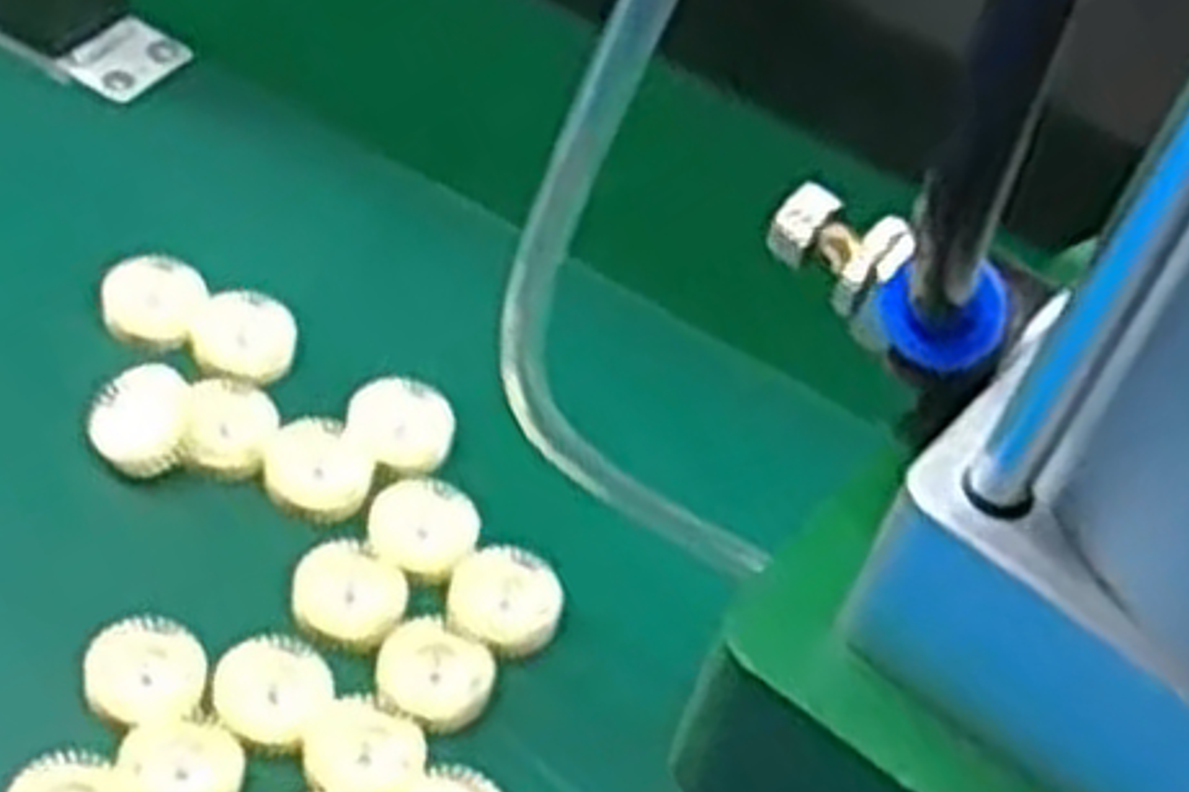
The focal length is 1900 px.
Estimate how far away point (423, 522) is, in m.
0.552
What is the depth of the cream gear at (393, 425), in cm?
57.9
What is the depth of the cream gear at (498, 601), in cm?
54.4
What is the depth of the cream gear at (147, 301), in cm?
59.8
